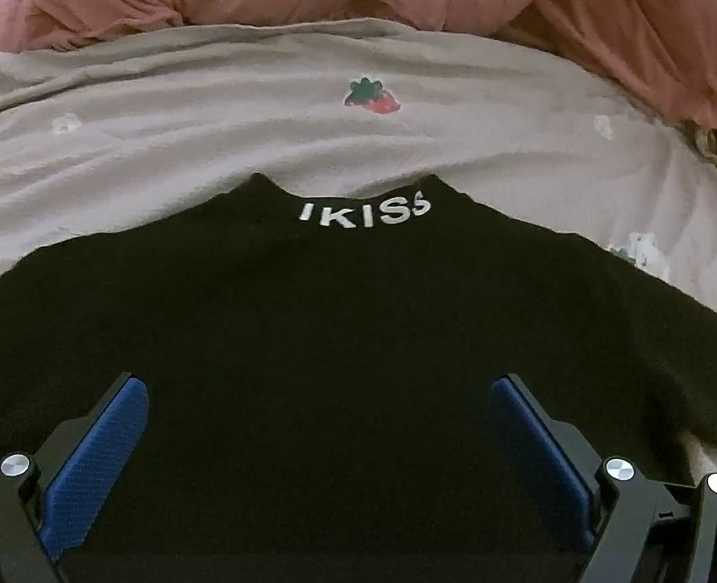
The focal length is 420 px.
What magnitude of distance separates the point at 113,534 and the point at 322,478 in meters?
0.102

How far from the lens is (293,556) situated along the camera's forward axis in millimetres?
152

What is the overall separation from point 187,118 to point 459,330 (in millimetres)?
290

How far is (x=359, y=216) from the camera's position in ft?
0.914

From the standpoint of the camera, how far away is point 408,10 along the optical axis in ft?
1.327

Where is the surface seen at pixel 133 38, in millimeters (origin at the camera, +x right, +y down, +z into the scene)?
(-246, -282, 355)

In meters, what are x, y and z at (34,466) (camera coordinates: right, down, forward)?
(-0.063, 0.037, 0.060)

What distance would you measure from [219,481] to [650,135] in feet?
1.929

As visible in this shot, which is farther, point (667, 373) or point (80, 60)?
point (80, 60)

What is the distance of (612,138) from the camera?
1.324 ft

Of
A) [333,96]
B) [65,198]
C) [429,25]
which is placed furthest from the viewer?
[429,25]

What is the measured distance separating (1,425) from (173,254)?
149mm

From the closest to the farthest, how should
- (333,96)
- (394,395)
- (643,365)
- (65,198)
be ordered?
(394,395) → (643,365) → (65,198) → (333,96)

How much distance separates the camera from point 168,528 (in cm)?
15.0

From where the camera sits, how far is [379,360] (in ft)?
0.716

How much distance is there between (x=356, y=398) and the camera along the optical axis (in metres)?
0.203

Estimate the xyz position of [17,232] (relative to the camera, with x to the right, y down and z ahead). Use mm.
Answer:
(-260, -41, 241)

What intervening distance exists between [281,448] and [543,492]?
12.9 centimetres

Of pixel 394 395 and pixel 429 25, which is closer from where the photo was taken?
pixel 394 395

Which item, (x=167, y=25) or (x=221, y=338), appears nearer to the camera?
(x=221, y=338)

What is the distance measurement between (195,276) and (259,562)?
16.2cm

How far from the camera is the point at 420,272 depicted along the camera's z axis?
258 millimetres

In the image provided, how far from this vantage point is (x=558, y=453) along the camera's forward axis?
7.9cm
